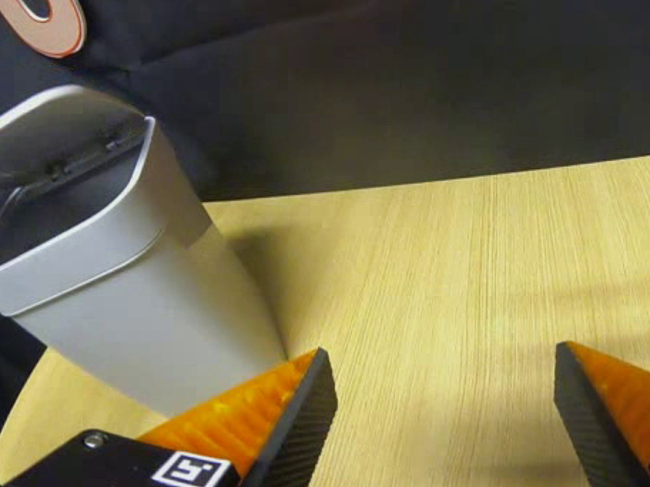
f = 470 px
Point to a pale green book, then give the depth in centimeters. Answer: I can't tell, because I don't see any pale green book.
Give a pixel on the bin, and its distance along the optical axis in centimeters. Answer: (110, 276), 32.1 cm
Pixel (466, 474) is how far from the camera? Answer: 32.7 cm.
